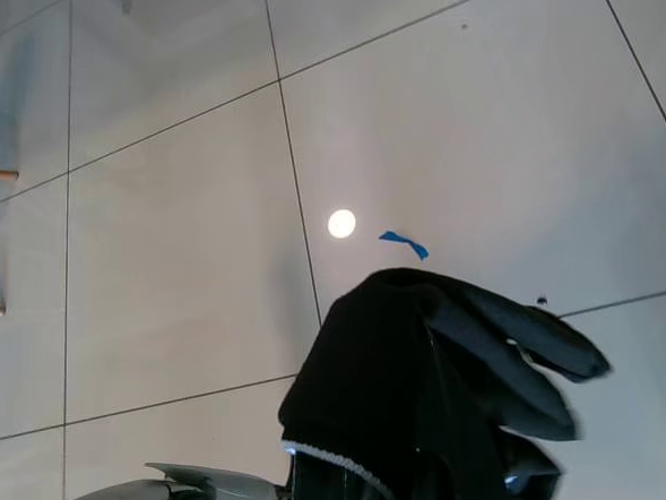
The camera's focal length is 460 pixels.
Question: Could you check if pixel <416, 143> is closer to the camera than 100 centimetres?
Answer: Yes

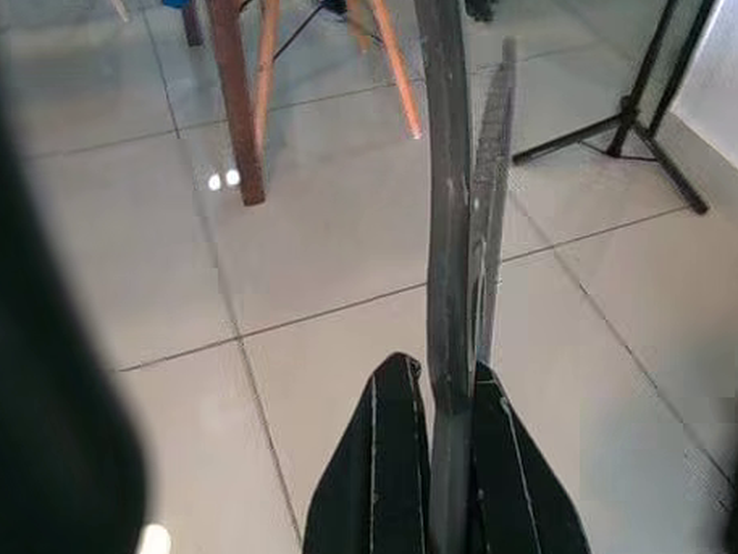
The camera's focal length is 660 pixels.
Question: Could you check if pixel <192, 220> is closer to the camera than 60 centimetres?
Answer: No

